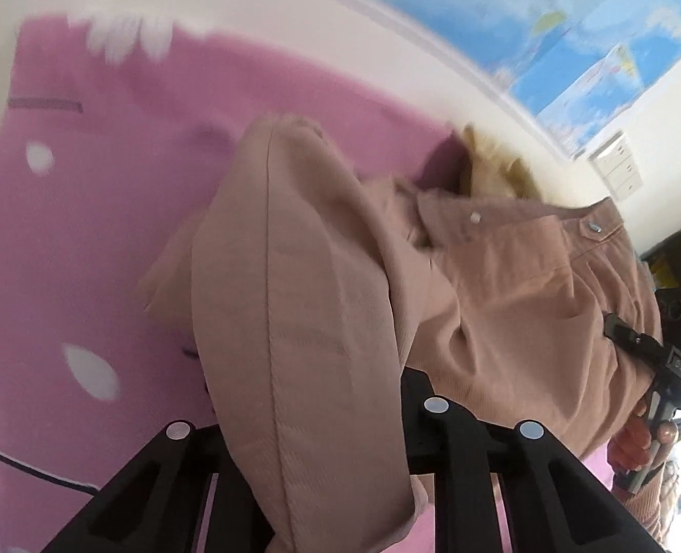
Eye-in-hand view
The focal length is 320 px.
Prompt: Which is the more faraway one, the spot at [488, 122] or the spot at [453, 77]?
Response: the spot at [488, 122]

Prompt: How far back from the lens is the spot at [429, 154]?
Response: roughly 36.4 cm

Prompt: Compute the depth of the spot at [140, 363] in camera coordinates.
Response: roughly 14.6 cm

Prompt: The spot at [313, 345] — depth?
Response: roughly 7.5 cm

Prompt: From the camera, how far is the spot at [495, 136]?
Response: roughly 39.2 cm

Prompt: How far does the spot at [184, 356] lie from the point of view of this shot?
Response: roughly 16.2 cm

